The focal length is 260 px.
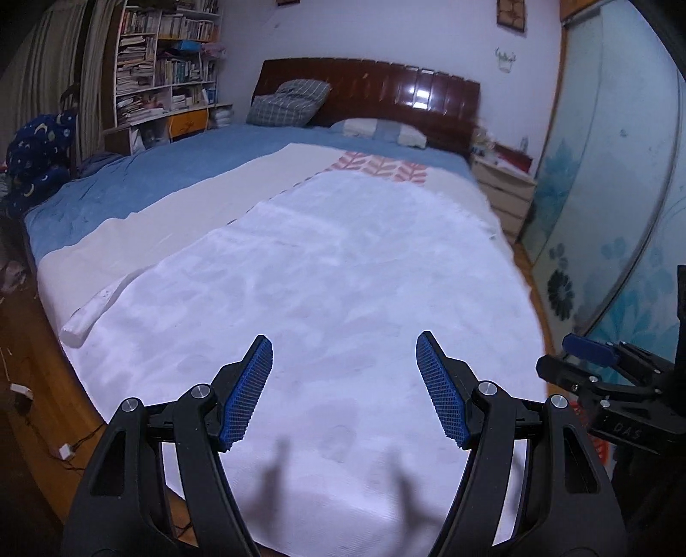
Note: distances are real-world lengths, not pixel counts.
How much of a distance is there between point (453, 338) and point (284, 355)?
0.182m

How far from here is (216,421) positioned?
0.062 meters

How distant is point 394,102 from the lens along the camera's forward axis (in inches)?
57.55

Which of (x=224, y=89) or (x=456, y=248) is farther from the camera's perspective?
(x=224, y=89)

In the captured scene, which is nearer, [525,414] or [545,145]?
[525,414]

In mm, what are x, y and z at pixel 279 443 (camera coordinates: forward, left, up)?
(150, 42, -112)

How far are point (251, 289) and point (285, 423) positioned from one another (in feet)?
0.568

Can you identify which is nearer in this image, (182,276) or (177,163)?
(182,276)

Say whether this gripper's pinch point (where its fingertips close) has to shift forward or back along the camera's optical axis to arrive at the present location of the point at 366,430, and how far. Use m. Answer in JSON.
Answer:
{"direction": "forward", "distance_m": 0.037}

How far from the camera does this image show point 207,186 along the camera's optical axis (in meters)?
0.585

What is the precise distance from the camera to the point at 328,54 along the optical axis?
4.711 feet

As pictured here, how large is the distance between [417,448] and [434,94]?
6.192 ft

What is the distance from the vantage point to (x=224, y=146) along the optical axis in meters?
0.979

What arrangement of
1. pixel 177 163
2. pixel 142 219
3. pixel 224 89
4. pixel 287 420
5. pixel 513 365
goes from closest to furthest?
pixel 287 420 < pixel 513 365 < pixel 142 219 < pixel 177 163 < pixel 224 89

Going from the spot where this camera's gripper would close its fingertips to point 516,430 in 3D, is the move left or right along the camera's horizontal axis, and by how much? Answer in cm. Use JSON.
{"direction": "right", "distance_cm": 5.5}

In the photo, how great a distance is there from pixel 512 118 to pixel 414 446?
201.2cm

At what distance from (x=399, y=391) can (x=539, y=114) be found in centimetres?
205.5

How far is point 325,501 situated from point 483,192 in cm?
172.2

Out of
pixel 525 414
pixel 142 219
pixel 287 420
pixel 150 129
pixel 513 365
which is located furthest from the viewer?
pixel 150 129

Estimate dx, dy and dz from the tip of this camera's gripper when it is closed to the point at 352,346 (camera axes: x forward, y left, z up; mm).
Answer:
(110, -10, -29)

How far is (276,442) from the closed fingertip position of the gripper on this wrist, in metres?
0.091

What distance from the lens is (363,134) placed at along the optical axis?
1.384m

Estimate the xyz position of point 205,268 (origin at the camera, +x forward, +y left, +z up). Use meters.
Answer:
(0.319, 0.182, 0.012)

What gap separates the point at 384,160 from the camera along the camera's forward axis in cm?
89.1

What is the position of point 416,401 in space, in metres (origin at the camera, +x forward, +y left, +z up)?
(0.190, -0.060, -0.100)

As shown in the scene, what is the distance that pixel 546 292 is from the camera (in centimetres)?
105.1

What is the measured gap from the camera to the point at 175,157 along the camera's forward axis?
842 mm
